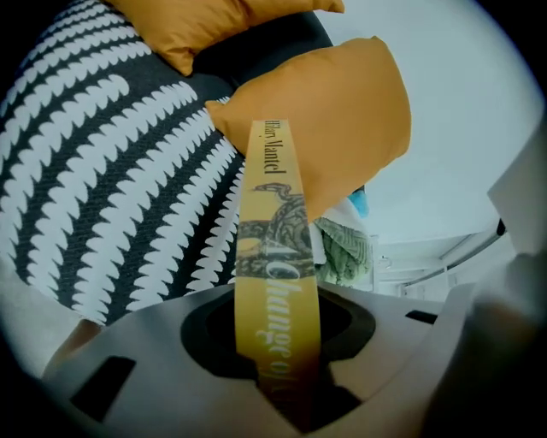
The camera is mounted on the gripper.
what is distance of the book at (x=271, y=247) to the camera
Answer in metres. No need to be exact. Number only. 0.08
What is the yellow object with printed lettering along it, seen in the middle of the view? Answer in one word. Book
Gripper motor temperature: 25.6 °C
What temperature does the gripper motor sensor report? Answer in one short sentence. The gripper motor temperature is 25.6 °C.
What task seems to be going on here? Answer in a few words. Picking up or moving a book
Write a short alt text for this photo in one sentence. A gripper holds a yellow book in front of a black and white patterned surface and orange cushions.
